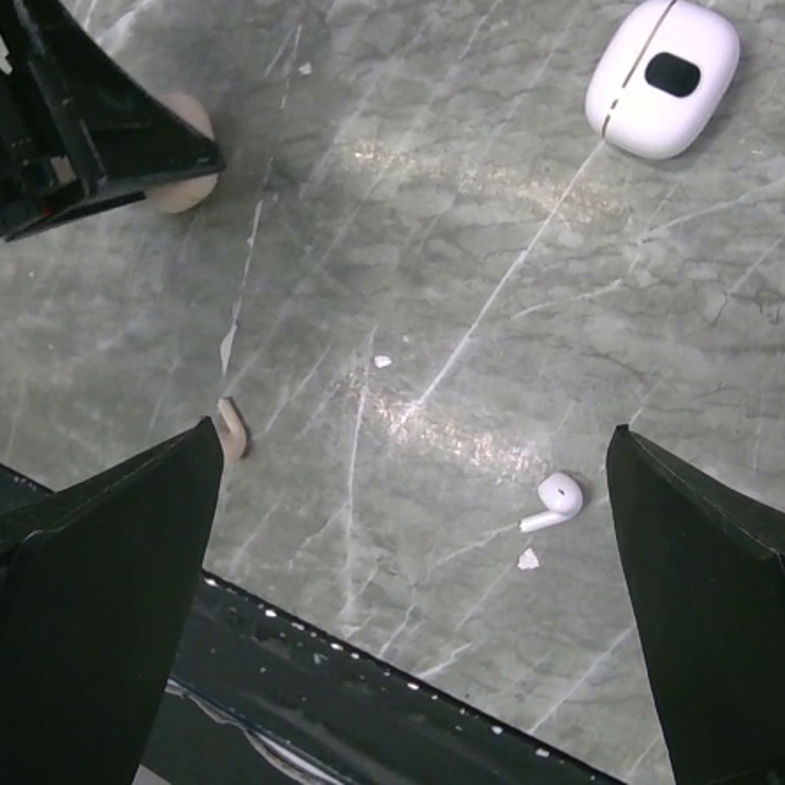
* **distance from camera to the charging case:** 24.0 centimeters
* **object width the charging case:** 4.4 centimeters
